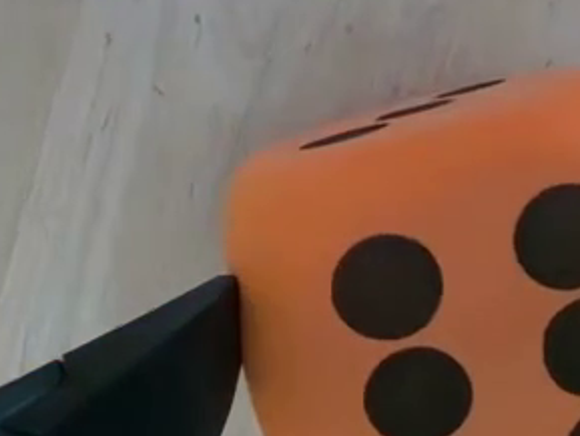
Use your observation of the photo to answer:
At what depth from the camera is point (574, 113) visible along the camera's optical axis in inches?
3.80

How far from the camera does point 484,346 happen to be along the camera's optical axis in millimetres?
100

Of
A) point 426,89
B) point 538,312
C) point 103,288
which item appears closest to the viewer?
point 538,312

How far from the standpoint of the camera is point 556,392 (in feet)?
0.327

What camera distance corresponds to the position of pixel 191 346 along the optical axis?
9.2 centimetres

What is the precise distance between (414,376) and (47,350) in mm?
109

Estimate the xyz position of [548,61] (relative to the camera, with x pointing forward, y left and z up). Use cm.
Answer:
(14.3, -6.1, 3.7)

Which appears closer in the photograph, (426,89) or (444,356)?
(444,356)

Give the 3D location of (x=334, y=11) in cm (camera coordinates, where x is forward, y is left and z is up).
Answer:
(14.6, -1.0, 4.7)

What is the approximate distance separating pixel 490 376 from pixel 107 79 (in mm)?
107

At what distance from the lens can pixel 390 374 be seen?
102 millimetres

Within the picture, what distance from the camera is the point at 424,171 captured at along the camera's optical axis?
9.8 cm

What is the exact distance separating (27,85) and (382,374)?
0.350ft

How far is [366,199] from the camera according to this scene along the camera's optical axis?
3.92 inches

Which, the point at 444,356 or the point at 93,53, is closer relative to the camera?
the point at 444,356

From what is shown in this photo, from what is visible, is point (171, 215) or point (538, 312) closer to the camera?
point (538, 312)

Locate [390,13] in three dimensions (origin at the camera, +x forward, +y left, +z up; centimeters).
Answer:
(14.4, -2.3, 4.7)

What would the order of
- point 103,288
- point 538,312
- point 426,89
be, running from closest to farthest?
point 538,312 < point 426,89 < point 103,288

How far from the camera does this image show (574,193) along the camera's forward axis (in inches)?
3.74

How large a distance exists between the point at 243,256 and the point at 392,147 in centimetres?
2.9

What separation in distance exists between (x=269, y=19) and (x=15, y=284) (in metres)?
0.089

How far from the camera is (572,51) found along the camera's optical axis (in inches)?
5.59

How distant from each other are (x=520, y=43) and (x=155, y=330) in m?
0.104
